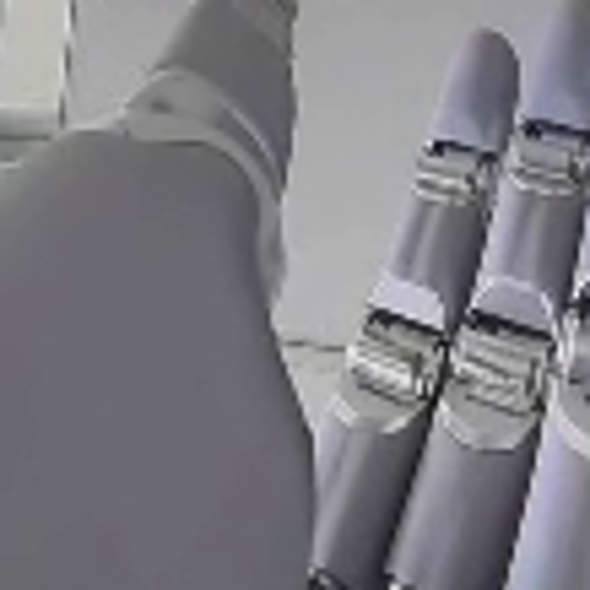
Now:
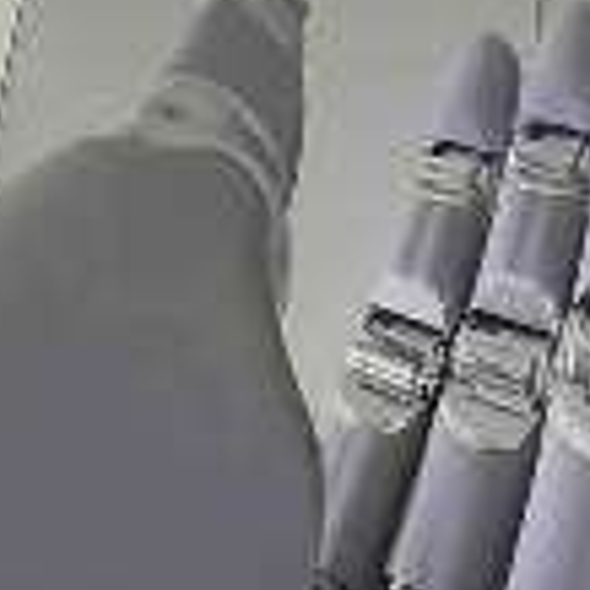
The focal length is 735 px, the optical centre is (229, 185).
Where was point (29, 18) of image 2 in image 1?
out of view
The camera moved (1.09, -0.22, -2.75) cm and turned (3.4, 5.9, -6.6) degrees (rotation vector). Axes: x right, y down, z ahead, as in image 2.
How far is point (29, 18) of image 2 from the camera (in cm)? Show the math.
In image 1: out of view, so can't triangulate
Estimated depth ≈ 126.8 cm
